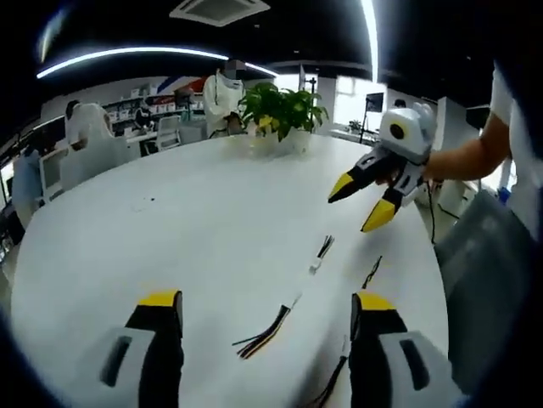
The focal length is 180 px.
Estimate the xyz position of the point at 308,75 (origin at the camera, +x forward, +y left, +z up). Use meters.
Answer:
(4.452, -1.266, 4.397)

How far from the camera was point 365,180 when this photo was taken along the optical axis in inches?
8.82

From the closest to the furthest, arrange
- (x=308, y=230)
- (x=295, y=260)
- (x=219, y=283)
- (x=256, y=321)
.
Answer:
(x=256, y=321), (x=219, y=283), (x=295, y=260), (x=308, y=230)

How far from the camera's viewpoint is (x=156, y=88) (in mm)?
3532

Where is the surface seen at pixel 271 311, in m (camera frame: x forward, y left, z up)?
(0.164, -0.003, -0.102)

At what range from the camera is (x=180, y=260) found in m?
0.214

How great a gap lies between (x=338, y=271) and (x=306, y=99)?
25.86 inches

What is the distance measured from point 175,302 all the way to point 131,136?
17.343 feet

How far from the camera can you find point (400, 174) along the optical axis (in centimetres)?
19.5

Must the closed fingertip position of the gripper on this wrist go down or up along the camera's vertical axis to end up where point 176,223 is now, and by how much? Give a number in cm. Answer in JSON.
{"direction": "up", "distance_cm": 2.9}

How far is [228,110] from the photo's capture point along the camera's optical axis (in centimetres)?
129.6

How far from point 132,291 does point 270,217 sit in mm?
251

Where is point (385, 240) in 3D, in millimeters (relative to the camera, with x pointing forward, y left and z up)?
(270, -209, -51)

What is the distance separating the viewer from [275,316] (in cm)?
15.9

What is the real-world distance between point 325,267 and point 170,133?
2872 millimetres

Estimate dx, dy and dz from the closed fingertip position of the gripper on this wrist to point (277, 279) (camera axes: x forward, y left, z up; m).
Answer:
(0.078, -0.013, -0.029)

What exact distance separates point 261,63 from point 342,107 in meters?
2.876

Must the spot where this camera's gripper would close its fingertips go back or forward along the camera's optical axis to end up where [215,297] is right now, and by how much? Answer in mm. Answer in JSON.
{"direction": "forward", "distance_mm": 50}

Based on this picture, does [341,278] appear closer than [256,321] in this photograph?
No

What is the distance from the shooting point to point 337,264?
22.3 cm

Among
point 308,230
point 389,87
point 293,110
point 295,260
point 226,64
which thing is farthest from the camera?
point 389,87

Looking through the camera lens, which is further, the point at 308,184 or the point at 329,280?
the point at 308,184

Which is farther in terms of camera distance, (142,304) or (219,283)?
(219,283)

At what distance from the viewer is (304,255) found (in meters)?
0.239

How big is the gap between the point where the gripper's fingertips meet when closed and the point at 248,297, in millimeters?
71

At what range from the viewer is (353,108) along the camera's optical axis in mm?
4279

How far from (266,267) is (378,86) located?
6013mm
